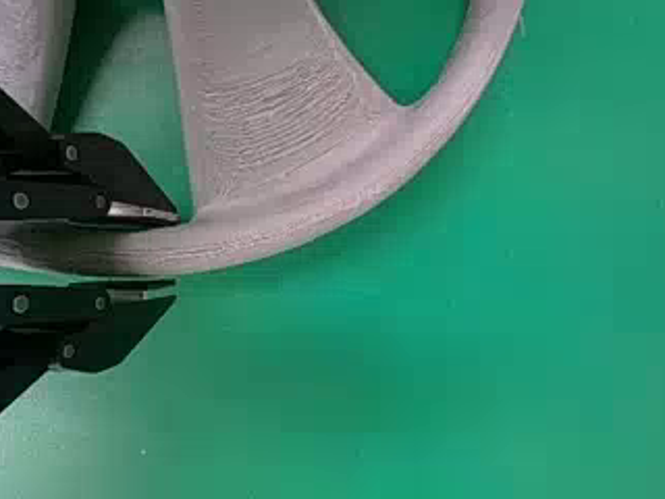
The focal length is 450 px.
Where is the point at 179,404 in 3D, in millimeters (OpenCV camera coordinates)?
(-78, 80, 234)

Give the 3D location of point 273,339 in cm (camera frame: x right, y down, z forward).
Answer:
(-3.1, 4.8, 23.8)

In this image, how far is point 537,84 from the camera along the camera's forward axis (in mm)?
248

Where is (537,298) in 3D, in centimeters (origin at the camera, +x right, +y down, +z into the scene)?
(12.5, 3.0, 26.6)

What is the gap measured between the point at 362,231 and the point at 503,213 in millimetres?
85

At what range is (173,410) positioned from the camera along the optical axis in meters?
0.234

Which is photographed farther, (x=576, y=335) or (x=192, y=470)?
(x=576, y=335)

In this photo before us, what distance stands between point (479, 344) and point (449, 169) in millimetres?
105

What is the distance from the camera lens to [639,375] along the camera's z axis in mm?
293

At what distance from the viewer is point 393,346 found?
0.828 feet

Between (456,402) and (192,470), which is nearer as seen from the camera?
(192,470)

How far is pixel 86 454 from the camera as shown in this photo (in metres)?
0.229

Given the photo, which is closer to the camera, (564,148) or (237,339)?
(237,339)

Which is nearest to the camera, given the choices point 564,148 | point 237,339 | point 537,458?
point 237,339

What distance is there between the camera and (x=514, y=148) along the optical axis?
250mm

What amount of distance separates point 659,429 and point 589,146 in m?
0.210

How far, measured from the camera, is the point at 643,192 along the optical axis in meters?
0.275

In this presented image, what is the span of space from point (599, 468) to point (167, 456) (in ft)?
0.917

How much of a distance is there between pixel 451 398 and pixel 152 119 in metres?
0.222

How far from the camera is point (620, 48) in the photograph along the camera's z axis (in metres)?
0.259

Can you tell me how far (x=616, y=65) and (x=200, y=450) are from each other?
0.324 metres

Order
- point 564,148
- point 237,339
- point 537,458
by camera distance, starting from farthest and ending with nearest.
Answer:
point 537,458 → point 564,148 → point 237,339

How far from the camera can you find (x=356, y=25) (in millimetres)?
230
